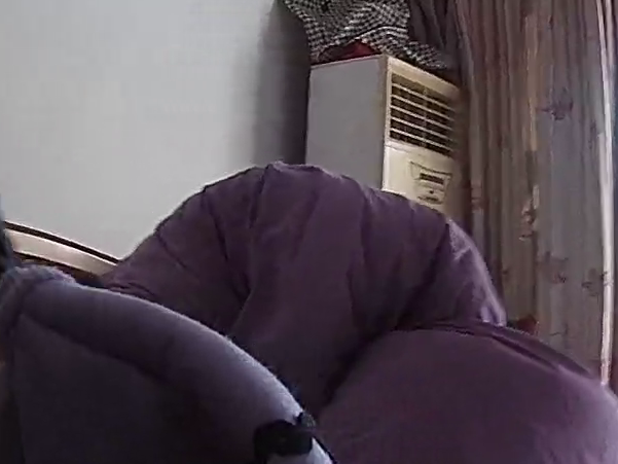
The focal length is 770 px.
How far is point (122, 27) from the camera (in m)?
1.798
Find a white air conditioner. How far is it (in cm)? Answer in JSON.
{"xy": [383, 123], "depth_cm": 210.2}
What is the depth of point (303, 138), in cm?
241.8
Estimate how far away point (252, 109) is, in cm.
221.3
